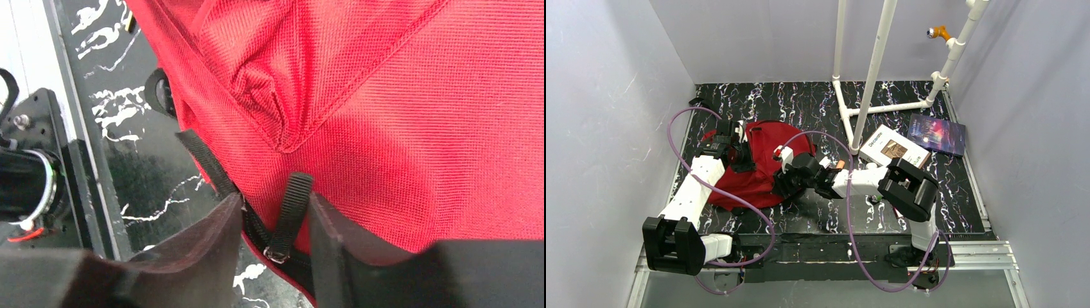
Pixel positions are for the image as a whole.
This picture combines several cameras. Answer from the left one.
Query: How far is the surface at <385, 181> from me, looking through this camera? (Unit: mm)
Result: Around 128 mm.
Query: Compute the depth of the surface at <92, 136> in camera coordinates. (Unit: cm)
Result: About 28.1 cm.
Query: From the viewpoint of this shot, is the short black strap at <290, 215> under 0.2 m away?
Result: yes
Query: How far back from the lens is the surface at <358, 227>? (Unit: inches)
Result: I'd say 3.8 in.
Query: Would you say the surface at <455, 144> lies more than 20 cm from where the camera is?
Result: no
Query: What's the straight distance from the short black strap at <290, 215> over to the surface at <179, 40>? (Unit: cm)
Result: Around 9.9 cm, point to point.
